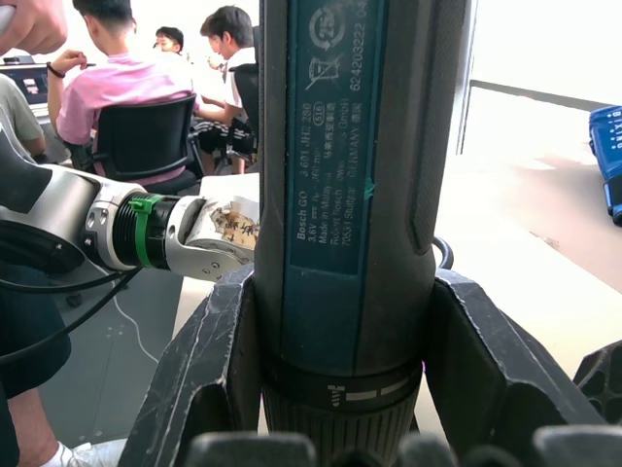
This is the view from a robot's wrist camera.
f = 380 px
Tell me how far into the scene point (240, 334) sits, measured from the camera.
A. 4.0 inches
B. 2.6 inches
B
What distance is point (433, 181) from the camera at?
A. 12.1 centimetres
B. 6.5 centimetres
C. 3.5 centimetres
B
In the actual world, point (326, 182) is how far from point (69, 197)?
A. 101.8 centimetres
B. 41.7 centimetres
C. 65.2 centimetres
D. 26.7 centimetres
D
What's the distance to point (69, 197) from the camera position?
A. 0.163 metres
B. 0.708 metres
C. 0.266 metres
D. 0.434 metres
C
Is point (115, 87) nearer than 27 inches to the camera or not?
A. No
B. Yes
A
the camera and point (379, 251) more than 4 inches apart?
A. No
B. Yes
A
